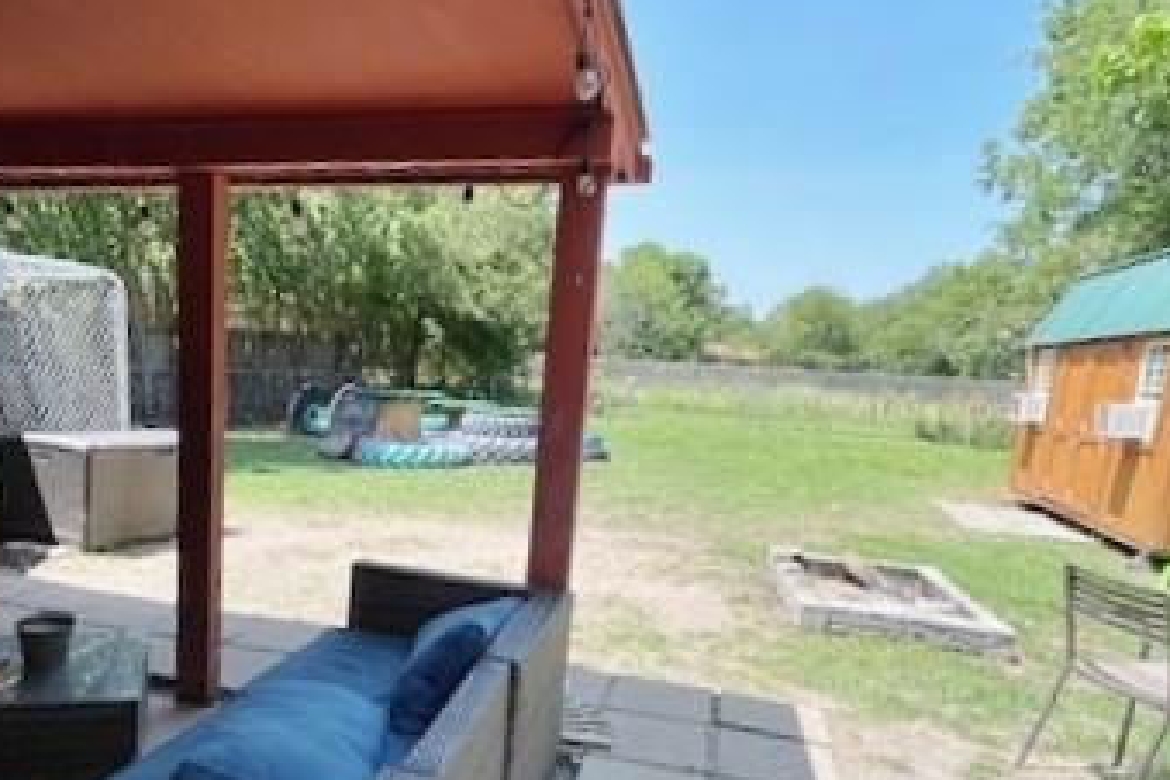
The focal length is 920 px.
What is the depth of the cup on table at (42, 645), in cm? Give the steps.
Edge pixels: (45, 610), (45, 676)
Physical size: about 20.5 cm
Apparent size = 676 - 610 = 66 px
Depth = focal length * physical size / apparent size = 920 * 20.5 / 66 = 285.8 cm
